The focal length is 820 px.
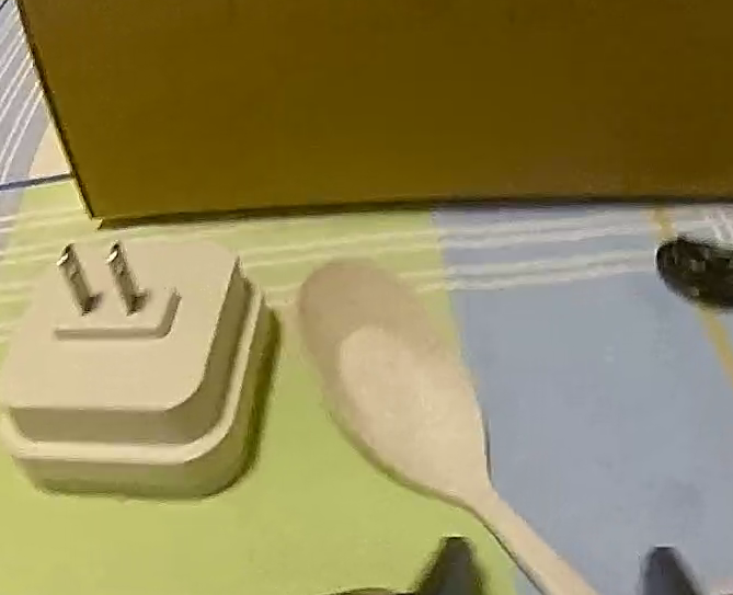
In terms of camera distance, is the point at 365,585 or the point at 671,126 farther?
the point at 671,126

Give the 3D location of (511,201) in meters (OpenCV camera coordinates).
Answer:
(0.044, -0.030, 0.251)

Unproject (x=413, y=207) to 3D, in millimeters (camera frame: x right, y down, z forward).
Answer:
(14, -28, 252)

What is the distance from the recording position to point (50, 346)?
7.35 inches

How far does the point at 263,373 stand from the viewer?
0.212 m

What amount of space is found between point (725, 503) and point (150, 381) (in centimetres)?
13.4

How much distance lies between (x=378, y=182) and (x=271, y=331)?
5.6 centimetres

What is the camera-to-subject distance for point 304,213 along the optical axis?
0.835ft

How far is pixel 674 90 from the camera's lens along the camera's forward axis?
21.1 centimetres

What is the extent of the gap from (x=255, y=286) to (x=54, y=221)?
96 mm

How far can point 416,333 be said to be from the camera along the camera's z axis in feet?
0.690

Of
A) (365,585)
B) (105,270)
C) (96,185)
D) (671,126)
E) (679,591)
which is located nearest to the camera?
(679,591)

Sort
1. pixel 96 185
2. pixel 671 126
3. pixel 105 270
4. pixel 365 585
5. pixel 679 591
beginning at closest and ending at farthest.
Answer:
pixel 679 591, pixel 365 585, pixel 105 270, pixel 671 126, pixel 96 185

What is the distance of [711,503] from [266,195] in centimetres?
15.4

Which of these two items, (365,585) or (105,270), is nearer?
(365,585)

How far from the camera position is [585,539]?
170 mm

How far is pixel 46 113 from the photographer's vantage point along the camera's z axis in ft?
1.017

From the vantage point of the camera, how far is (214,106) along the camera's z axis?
22.4cm

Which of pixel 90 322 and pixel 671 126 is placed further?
pixel 671 126

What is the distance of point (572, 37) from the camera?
0.201m

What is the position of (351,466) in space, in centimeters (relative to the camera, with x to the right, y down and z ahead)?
(-0.4, 3.9, 19.0)

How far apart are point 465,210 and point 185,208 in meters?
0.087
